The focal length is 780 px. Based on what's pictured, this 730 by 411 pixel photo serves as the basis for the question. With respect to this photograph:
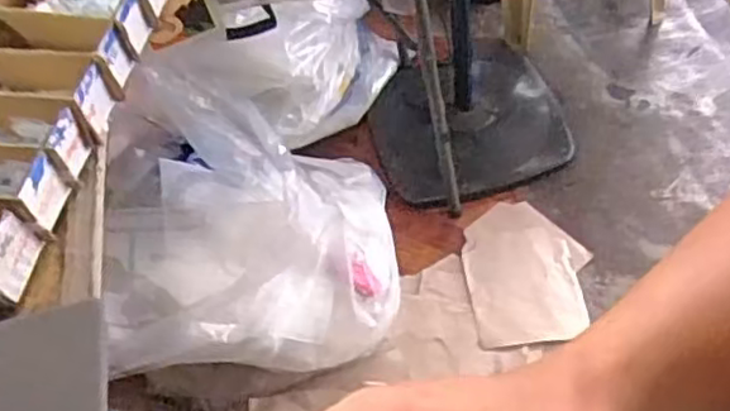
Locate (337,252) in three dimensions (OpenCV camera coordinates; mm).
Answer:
(-42, 76, 1341)

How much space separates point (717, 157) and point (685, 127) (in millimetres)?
116

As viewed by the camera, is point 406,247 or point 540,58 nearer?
point 406,247

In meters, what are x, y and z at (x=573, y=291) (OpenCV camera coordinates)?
(0.433, 0.175, 1.588)

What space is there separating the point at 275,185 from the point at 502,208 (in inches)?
23.41

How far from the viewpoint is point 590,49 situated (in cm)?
202.4

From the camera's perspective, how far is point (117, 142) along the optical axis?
4.670ft

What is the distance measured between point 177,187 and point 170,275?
177 millimetres

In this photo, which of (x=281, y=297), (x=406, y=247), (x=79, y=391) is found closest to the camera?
(x=79, y=391)

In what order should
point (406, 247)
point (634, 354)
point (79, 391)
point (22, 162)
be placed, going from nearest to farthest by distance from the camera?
point (634, 354), point (79, 391), point (22, 162), point (406, 247)

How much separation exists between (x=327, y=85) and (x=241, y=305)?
24.67 inches

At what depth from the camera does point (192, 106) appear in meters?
1.329

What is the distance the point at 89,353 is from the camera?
61.2cm

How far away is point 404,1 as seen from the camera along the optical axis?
1180 mm

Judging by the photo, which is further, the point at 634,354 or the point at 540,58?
the point at 540,58

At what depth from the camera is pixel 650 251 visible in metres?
1.617

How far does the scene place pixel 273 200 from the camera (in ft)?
4.474

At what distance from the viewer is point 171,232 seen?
1337 mm

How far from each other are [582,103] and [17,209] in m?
1.447

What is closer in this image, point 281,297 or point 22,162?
point 22,162

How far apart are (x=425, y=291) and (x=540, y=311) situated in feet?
0.767

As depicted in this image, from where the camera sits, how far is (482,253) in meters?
1.668

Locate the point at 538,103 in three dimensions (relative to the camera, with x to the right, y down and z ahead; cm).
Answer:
(46.3, -27.3, 201.5)
